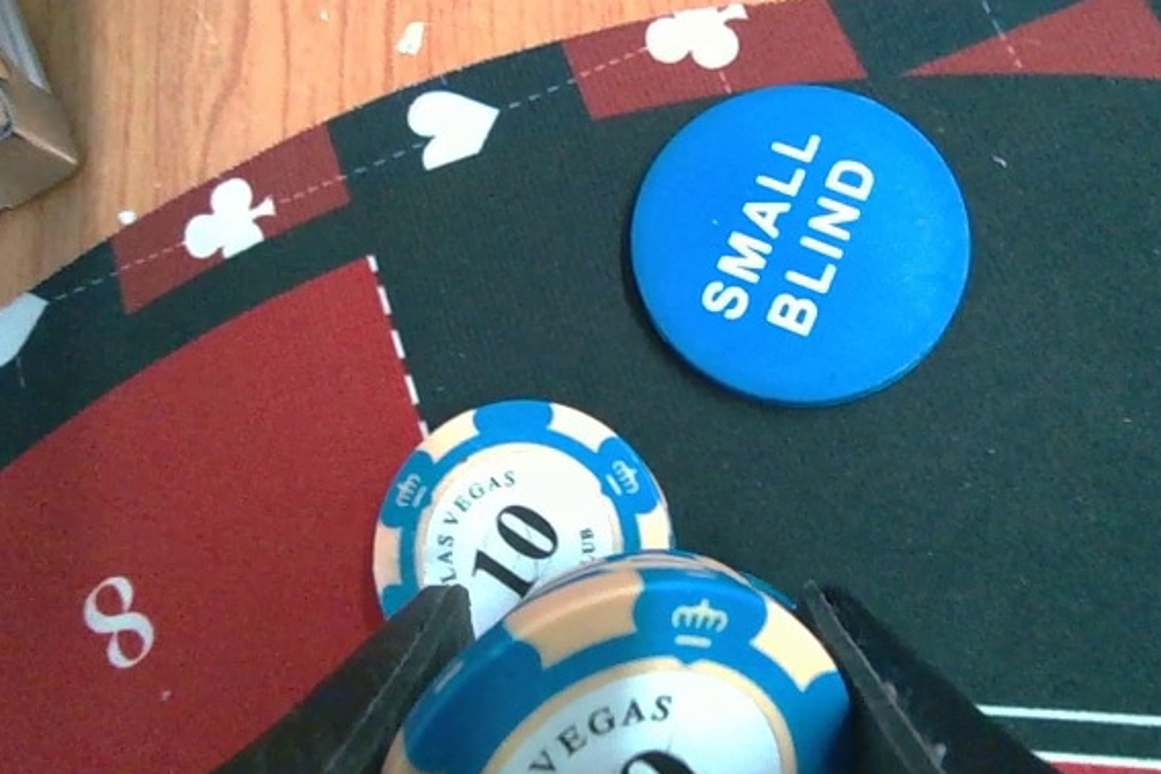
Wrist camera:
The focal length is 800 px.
Give me the width of the blue disc near (x=799, y=238), please. No need to be exact. 49 mm
